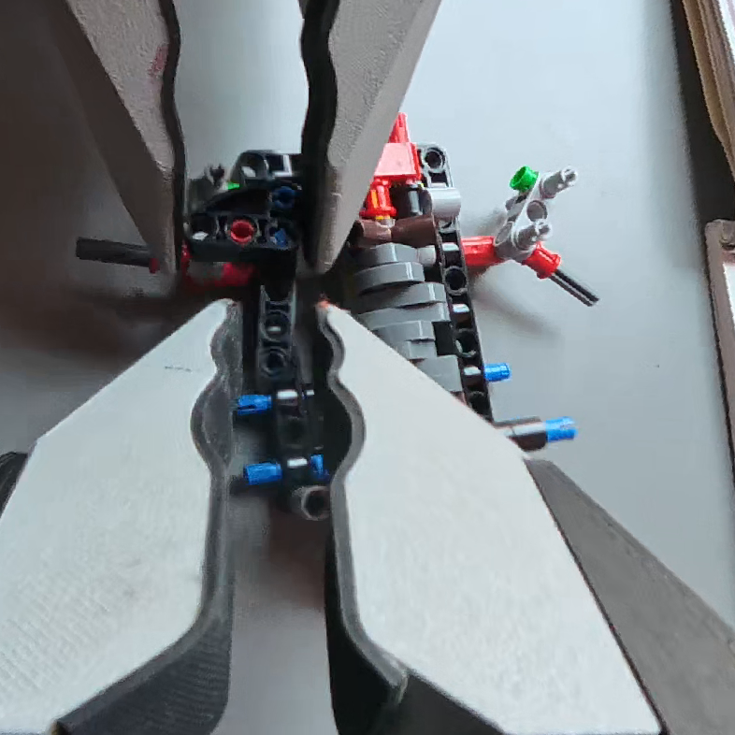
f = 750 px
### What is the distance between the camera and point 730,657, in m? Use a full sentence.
The distance between the lens and point 730,657 is 0.075 m.

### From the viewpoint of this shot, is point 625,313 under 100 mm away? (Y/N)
N

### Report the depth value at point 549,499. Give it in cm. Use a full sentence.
Along the camera's viewing axis, point 549,499 is 9.2 cm out.

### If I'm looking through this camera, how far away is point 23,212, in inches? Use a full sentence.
The depth of point 23,212 is 6.6 in.

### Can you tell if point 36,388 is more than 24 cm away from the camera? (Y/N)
N

